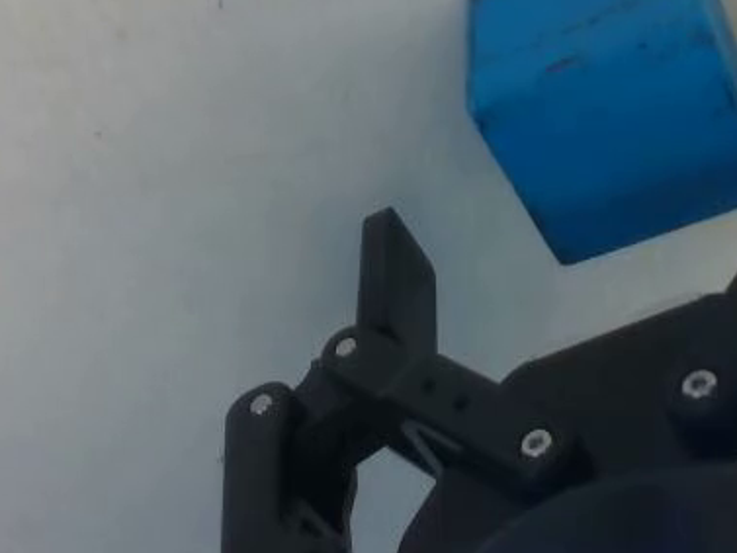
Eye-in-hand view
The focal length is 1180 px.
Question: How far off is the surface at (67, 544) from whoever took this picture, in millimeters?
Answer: I'd say 437 mm.

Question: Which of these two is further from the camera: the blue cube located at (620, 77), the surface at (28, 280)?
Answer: Looks like the surface at (28, 280).

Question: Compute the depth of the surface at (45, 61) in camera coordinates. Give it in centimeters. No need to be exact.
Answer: Roughly 29 cm from the viewpoint.

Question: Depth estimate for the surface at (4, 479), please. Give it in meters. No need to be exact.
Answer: About 0.41 m.

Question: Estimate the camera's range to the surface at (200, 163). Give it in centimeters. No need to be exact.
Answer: 31 cm or so.

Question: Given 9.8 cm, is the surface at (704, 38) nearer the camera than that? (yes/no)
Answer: no

